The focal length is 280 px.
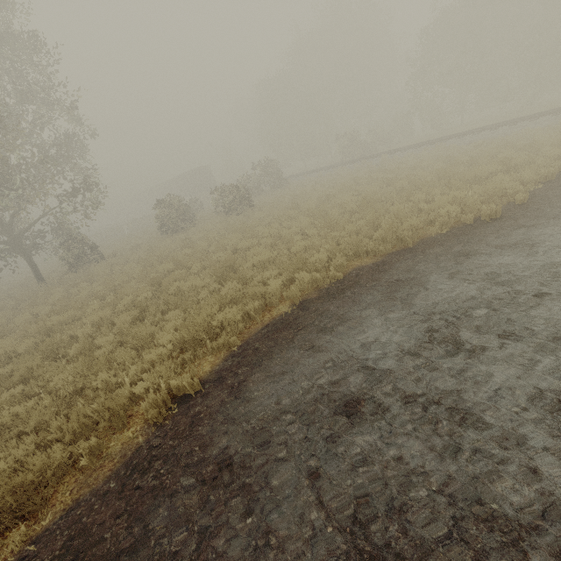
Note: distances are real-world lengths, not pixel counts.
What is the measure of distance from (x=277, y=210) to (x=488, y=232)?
12.4 meters

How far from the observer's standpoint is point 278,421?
13.2ft

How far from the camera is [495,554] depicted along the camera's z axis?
229 centimetres

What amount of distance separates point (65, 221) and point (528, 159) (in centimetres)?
2849

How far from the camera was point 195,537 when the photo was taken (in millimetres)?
3006

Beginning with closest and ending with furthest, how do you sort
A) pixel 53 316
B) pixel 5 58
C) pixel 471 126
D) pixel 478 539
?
pixel 478 539 < pixel 53 316 < pixel 5 58 < pixel 471 126

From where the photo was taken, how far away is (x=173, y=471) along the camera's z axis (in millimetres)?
3779

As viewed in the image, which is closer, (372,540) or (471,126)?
(372,540)

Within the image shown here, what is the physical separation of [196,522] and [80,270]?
19.4 metres

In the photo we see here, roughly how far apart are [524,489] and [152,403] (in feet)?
15.9

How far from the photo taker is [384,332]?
5.07 metres

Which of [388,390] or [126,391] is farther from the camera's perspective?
[126,391]

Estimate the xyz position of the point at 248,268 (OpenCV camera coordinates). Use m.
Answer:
(-1.05, -0.39, 9.17)

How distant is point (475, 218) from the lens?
8.30 m

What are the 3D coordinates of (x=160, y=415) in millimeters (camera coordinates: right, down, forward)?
(-1981, 2228, 4645)

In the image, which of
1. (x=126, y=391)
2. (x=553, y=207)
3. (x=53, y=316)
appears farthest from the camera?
(x=53, y=316)

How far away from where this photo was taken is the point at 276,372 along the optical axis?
194 inches

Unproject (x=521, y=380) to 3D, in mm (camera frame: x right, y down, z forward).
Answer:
(3044, 1265, 3535)

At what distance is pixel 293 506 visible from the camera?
301cm

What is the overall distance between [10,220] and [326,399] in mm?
21379

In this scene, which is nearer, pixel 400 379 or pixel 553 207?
pixel 400 379
